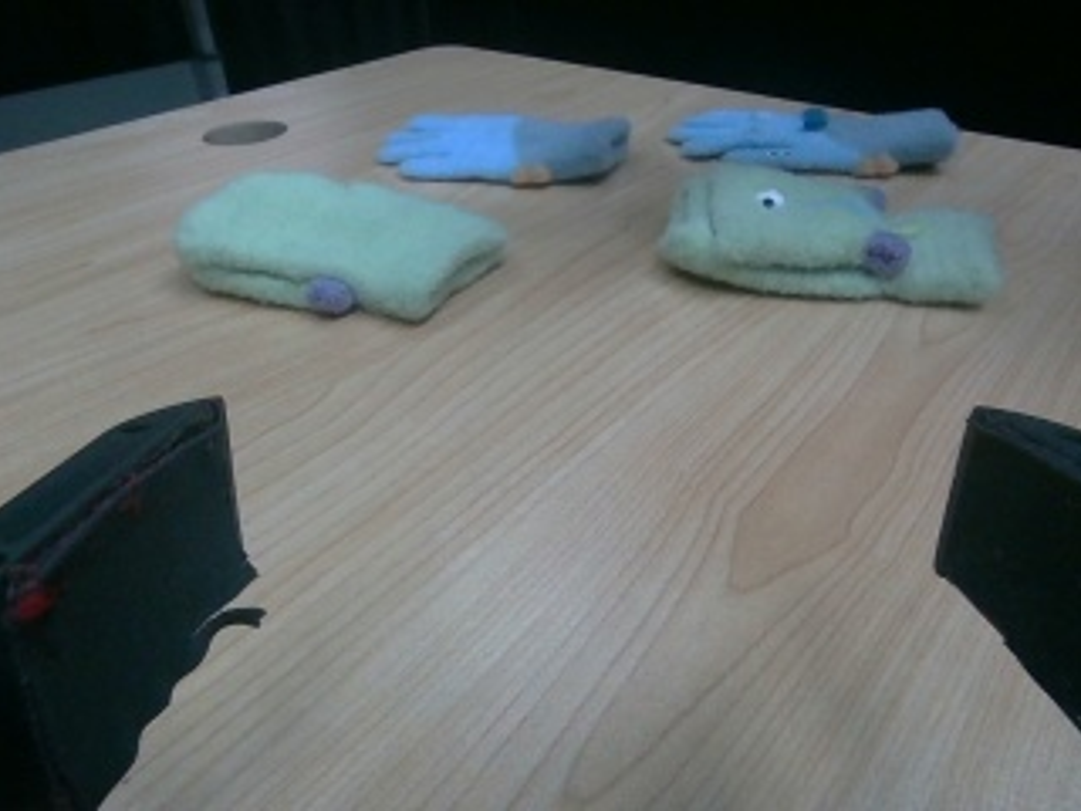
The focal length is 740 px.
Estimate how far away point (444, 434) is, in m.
0.20
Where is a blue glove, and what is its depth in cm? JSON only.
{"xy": [501, 146], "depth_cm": 37.1}
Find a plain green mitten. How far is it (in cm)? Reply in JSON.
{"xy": [312, 244], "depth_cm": 26.2}
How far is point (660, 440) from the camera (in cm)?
20.1
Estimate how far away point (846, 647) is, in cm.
14.7
